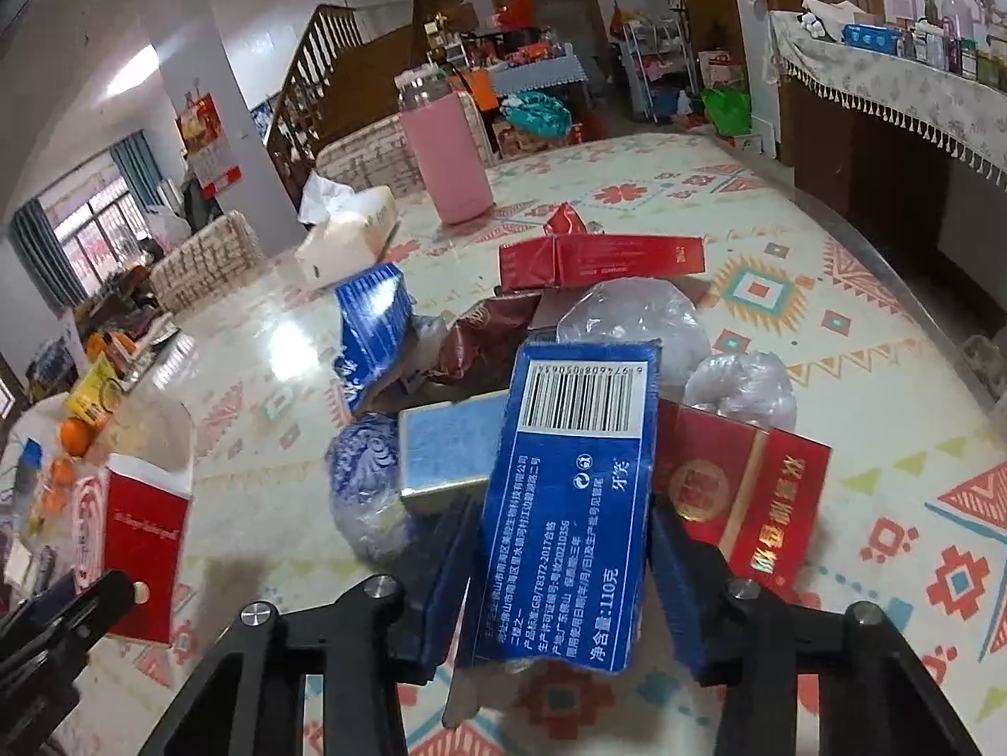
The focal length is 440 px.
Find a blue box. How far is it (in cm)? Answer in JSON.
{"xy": [559, 555], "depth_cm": 10.5}
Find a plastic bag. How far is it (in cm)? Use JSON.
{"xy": [748, 388], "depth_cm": 16.5}
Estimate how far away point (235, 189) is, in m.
2.005
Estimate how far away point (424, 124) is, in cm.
37.2
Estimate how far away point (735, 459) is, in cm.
13.8
